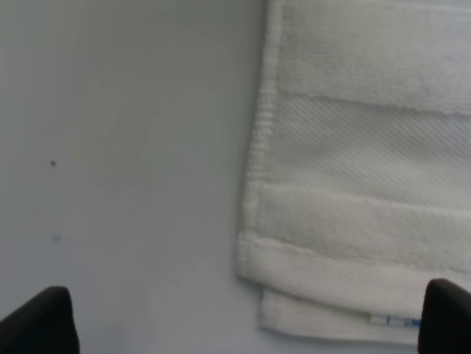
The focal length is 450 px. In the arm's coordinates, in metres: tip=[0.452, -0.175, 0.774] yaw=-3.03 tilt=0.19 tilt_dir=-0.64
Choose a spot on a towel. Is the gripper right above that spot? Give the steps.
Towel: at (357, 202)
Where the gripper would land: (253, 245)
Error right in the image ≈ 0.033 m
Error up in the image ≈ 0.015 m
Image right, in the arm's axes = (cos(yaw), sin(yaw)) = (cos(-3.03), sin(-3.03)) = (-0.994, -0.111)
Image up, in the arm's axes = (-sin(yaw), cos(yaw)) = (0.111, -0.994)
Move = error right × image right + error up × image up = 0.033 × (-0.994, -0.111) + 0.015 × (0.111, -0.994) = (-0.031, -0.019) m
Target = tip + move = (0.452, -0.175) + (-0.031, -0.019) = (0.421, -0.194) m
Length of the move = √((-0.031)² + (-0.019)²) = 0.036 m
Lined up (within 0.02 m)? 0.036 ≥ 0.02, so no
